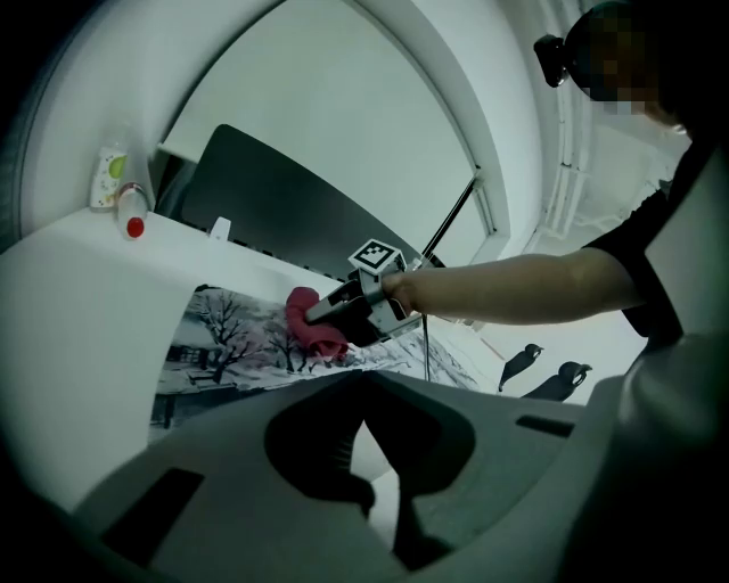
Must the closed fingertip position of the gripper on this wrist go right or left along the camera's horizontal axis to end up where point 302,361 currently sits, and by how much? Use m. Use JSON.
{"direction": "left", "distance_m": 0.098}

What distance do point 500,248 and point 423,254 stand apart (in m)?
1.051

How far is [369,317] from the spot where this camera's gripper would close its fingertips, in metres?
0.147

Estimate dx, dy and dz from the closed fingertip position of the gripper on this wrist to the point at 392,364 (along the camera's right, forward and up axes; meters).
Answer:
(0.052, 0.244, -0.111)

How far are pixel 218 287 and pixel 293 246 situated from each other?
24.9 centimetres

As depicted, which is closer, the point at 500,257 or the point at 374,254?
the point at 374,254

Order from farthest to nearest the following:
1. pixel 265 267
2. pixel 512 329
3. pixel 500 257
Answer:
1. pixel 512 329
2. pixel 500 257
3. pixel 265 267

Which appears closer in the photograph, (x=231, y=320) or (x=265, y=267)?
(x=231, y=320)

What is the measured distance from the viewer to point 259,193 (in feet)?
1.084

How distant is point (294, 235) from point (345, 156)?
37.4 centimetres

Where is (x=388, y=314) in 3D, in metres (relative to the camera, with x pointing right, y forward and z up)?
(0.035, 0.246, -0.037)

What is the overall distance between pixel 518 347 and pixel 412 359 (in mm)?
2545

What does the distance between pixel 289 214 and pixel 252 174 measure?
0.428ft

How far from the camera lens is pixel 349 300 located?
0.882 feet

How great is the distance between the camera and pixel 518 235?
4.992 ft

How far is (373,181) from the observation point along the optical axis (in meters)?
0.642

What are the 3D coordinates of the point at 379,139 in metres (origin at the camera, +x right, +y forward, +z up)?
(0.058, 0.547, 0.589)

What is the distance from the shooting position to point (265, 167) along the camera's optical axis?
0.306 meters

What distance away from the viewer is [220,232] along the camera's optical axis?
33.1cm

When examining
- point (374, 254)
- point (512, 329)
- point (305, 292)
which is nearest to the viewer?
point (374, 254)

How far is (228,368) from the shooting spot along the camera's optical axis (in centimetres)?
15.1

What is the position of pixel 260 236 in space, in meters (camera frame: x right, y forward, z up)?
(-0.267, 0.390, 0.137)

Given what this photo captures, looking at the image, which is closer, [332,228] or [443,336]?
[332,228]

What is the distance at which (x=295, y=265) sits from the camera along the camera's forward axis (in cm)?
49.5

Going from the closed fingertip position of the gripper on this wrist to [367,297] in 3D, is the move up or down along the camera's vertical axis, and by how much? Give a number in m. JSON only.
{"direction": "up", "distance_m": 0.041}

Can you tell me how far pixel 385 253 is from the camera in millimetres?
277

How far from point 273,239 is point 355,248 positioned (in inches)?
9.88
